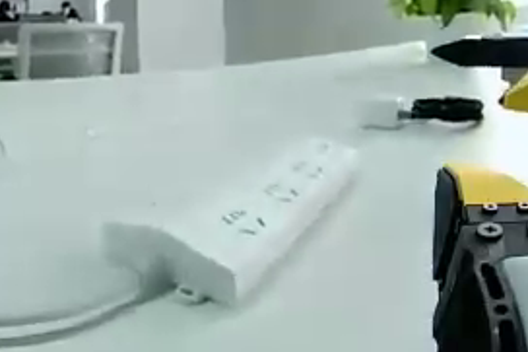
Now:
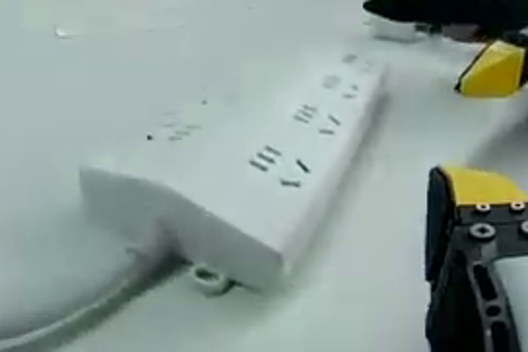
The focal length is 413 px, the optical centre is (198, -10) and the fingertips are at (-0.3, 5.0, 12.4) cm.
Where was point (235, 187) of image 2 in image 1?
[209, 232]
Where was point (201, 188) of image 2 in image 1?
[189, 233]
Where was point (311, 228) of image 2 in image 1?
[264, 265]
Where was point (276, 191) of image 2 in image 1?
[238, 236]
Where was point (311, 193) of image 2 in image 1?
[266, 240]
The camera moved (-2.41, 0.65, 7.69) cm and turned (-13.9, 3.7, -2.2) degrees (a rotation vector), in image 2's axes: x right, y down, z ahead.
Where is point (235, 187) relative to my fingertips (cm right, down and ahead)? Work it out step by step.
In image 1: (209, 232)
Lens distortion: too large to triangulate
Estimated depth: about 13.2 cm
Right of the camera: about 1.3 cm
Down from the camera: about 6.9 cm
From the fingertips = (right, down, depth) - fingertips = (1.3, 6.9, 13.2) - (-0.3, 5.0, 12.4) = (1.6, 1.9, 0.8) cm
Between the fingers? no
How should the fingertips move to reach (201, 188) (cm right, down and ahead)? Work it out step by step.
In image 1: (189, 233)
Lens distortion: too large to triangulate
Estimated depth: about 12.9 cm
Right of the camera: about 0.1 cm
Down from the camera: about 6.7 cm
From the fingertips = (right, down, depth) - fingertips = (0.1, 6.7, 12.9) - (-0.3, 5.0, 12.4) = (0.4, 1.7, 0.5) cm
Between the fingers? maybe
